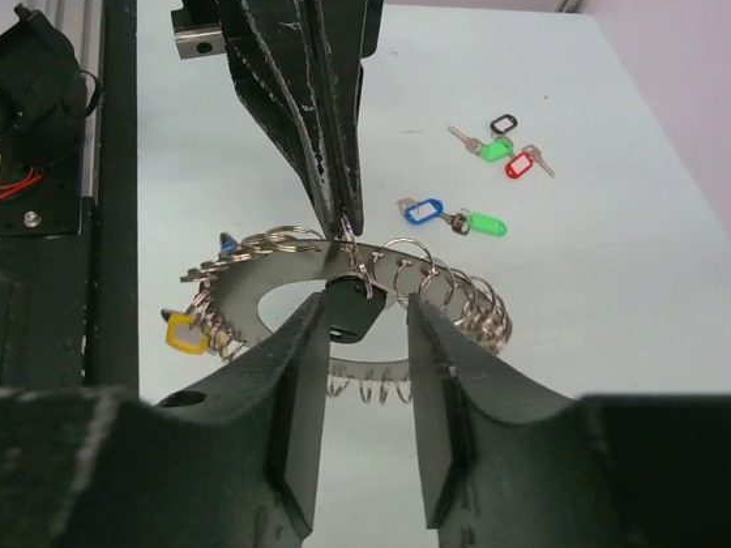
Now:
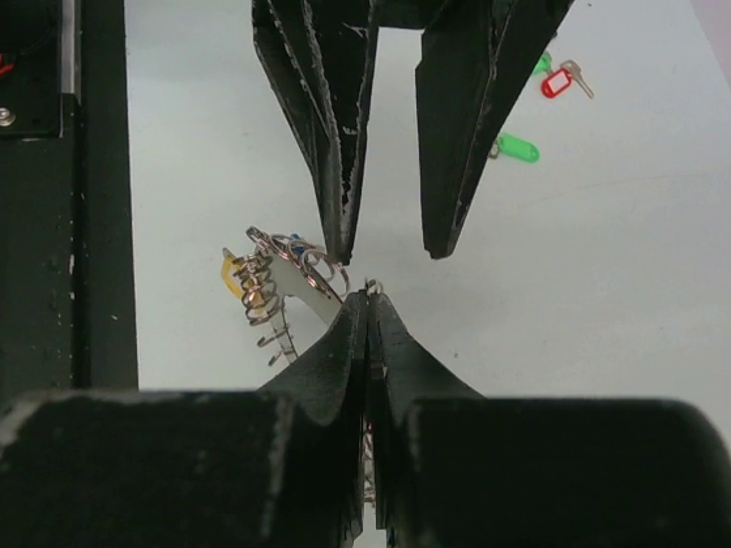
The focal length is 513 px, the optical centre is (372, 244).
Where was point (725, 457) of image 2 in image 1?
on the gripper
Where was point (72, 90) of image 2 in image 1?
[90, 194]
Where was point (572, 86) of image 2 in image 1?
[534, 167]
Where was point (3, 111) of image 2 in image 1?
[31, 214]
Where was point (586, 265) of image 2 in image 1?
[558, 328]
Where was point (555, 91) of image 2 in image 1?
[518, 173]
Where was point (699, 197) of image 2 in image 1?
[662, 260]
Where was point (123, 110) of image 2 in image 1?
[133, 208]
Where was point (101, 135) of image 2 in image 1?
[113, 230]
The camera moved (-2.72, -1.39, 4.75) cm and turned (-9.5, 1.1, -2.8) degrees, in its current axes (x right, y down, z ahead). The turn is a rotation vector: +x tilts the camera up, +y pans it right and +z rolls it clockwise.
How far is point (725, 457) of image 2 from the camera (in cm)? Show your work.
In image 1: it moves with the camera, so can't triangulate
Depth: about 3.2 cm
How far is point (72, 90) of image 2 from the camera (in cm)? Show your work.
In image 1: (90, 194)
Lens distortion: small
Without the rotation = (90, 194) rotated by (9.5, -1.1, 2.8) degrees = (72, 90)
Shift in x = 72 - 72 = 0 px, too small to triangulate
Depth: about 42.3 cm
